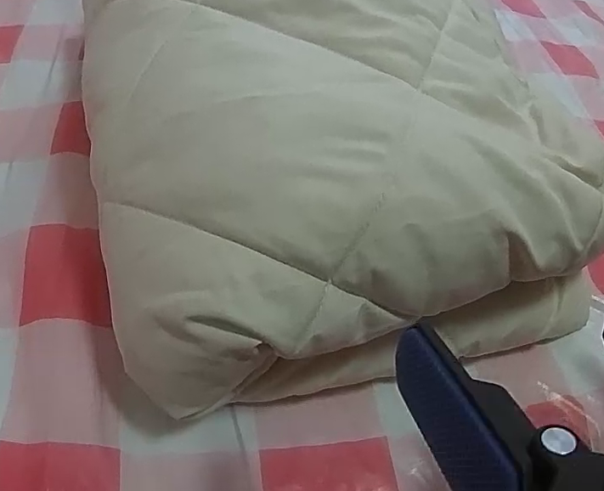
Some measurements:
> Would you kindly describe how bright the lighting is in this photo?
The lighting is rather dim and soft, with no strong glare on the fabric.
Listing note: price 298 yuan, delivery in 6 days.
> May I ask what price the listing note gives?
The listing note gives a price of 298 yuan.
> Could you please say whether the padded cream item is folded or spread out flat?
It is folded into a thick, layered bundle.
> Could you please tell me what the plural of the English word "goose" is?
The plural of "goose" is "geese".
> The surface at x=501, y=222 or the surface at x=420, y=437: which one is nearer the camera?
surface at x=501, y=222
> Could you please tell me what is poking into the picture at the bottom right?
It is a gripper finger with a dark blue pad and a black body.
